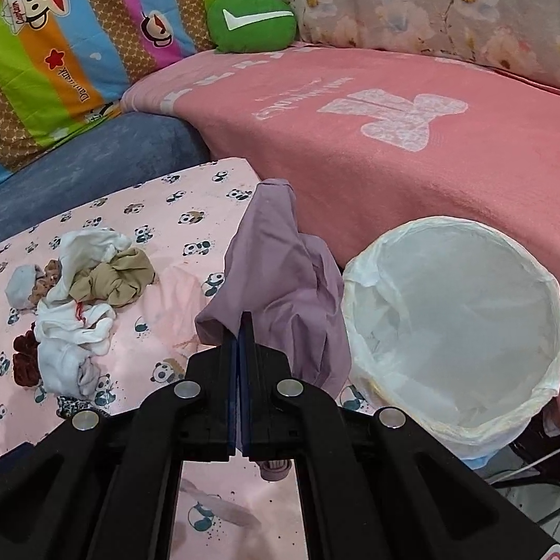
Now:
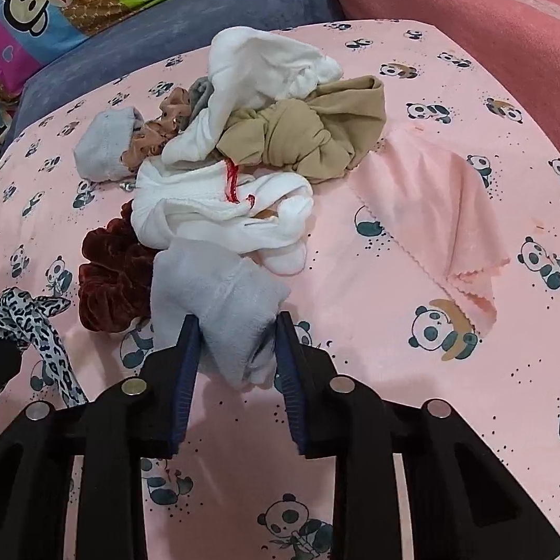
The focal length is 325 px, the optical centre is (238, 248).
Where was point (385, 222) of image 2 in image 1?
[149, 323]
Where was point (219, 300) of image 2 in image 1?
[59, 360]
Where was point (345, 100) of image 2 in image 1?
[125, 262]
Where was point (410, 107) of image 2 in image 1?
[186, 247]
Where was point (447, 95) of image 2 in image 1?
[215, 231]
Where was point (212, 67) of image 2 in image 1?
[60, 255]
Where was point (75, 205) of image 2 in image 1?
[9, 323]
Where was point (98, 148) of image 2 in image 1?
[18, 291]
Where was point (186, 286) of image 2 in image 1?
[48, 355]
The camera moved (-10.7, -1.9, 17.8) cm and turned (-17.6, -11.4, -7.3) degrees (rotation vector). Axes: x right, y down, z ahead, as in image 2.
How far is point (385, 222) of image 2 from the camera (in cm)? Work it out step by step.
In image 1: (149, 323)
Lens distortion: too large to triangulate
Depth by eye ≈ 16.0 cm
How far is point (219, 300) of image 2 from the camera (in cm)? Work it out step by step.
In image 1: (59, 360)
Lens distortion: too large to triangulate
Depth by eye ≈ 11.2 cm
